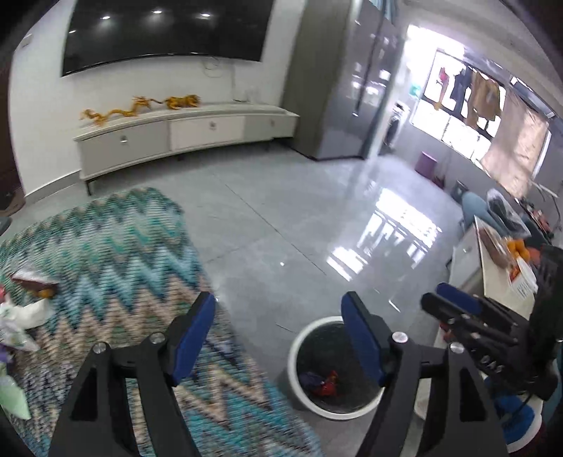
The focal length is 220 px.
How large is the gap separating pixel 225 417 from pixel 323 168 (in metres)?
1.953

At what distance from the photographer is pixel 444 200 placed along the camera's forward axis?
2.358m

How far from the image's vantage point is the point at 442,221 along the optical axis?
177.2cm

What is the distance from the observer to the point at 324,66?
1399 millimetres

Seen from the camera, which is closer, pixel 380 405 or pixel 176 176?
pixel 380 405

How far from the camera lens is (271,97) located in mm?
1801

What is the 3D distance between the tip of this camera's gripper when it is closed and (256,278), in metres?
0.744

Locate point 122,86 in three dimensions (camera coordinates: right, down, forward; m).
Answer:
(-1.034, -1.002, 0.881)

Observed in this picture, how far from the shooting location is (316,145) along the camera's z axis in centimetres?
182.5

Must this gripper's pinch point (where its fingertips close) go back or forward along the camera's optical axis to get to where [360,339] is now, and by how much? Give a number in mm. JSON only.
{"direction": "back", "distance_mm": 48}

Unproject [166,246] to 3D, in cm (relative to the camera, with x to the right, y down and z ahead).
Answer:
(-15.2, 1.2, 26.6)

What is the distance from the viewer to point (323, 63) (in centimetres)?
138.5

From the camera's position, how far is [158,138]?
113.1 centimetres

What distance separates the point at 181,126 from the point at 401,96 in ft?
10.208

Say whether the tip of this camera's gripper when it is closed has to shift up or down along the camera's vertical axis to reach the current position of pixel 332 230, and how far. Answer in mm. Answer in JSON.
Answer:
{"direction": "up", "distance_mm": 73}

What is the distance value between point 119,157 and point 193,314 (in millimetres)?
1419

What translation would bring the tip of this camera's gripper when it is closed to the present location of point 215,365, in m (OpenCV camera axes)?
(-0.061, 0.089, 0.046)

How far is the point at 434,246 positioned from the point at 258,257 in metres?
1.379

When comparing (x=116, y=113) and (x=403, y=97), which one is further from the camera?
(x=403, y=97)

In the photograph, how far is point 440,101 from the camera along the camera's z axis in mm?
2267

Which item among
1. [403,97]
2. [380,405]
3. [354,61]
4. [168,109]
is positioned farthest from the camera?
[403,97]

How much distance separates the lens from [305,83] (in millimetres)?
1605

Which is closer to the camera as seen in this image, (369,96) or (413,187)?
(369,96)

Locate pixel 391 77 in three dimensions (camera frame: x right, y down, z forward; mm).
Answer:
(1309, -1838, 1721)

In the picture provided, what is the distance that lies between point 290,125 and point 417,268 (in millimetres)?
1610

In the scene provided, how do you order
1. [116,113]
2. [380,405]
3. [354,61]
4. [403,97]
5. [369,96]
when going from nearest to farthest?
[380,405] < [116,113] < [354,61] < [369,96] < [403,97]

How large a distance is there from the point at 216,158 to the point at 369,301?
1.468 m
